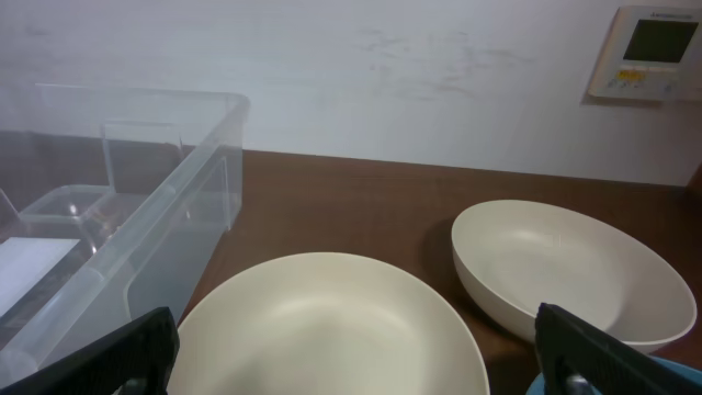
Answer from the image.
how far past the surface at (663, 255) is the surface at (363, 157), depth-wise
7.9 inches.
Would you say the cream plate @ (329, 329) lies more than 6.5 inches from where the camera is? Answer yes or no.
Yes.
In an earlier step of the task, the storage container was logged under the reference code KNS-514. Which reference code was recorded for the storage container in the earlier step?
KNS-514
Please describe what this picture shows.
Two cream-coloured dishes and part of a blue item rest on a dark brown surface beside a clear plastic container, with a control panel on the white wall behind and two dark gripper fingers in the foreground.
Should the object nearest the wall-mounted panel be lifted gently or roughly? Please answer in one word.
Gently
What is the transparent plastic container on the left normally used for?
It is normally used for storing or organising items.
